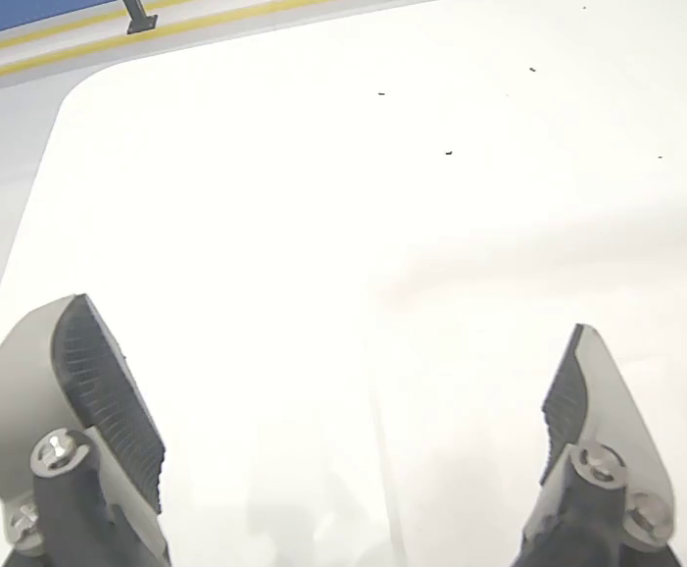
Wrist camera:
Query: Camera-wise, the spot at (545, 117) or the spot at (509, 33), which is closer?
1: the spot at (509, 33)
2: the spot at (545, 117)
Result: 2: the spot at (545, 117)
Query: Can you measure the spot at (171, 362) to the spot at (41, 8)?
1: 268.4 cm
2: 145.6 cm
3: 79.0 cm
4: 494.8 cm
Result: 1: 268.4 cm
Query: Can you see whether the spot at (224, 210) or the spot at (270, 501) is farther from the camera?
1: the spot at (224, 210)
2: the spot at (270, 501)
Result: 1: the spot at (224, 210)
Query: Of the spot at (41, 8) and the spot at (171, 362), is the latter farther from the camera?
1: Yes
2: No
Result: 2: No
